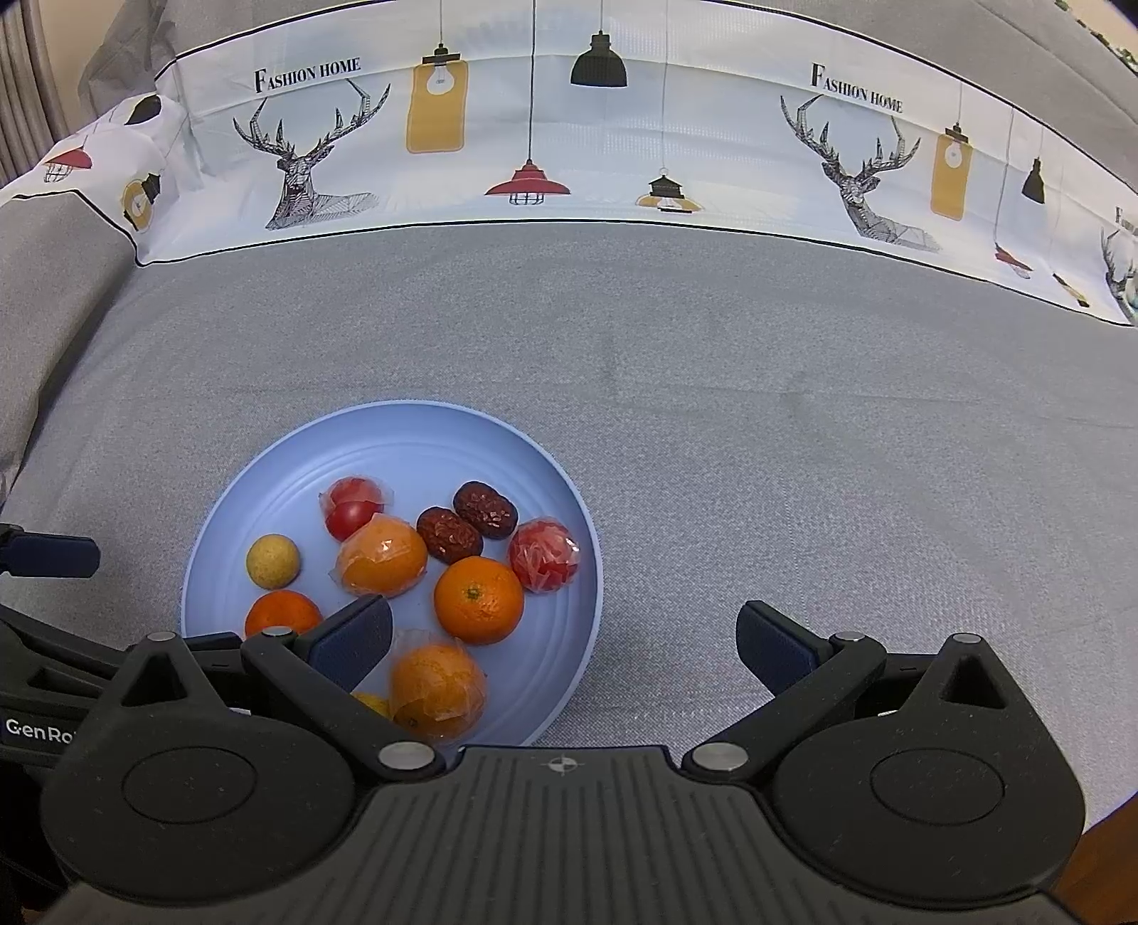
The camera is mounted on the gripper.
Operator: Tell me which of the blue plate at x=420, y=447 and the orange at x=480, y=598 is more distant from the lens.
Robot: blue plate
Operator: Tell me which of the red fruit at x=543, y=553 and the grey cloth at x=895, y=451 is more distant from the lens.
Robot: grey cloth
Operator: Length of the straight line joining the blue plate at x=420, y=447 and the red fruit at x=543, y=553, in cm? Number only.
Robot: 9.9
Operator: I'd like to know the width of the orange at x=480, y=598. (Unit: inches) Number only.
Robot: 1.5
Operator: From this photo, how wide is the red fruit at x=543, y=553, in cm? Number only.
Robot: 2.8
